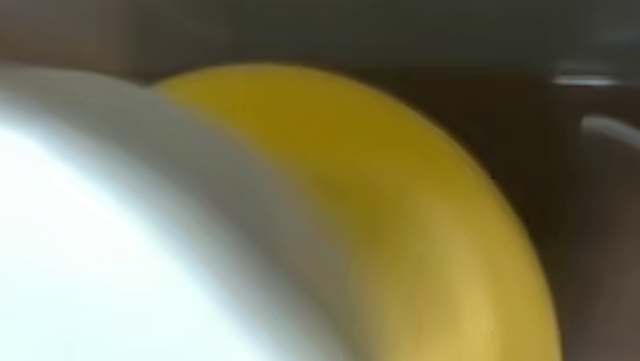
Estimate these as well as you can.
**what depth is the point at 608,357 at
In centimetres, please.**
17.9 centimeters

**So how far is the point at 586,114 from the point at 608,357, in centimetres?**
5.8 centimeters

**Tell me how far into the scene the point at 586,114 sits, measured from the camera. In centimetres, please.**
18.3 centimeters

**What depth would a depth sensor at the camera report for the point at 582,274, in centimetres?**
18.2 centimeters

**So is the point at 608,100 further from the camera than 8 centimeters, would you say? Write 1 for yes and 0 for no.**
1

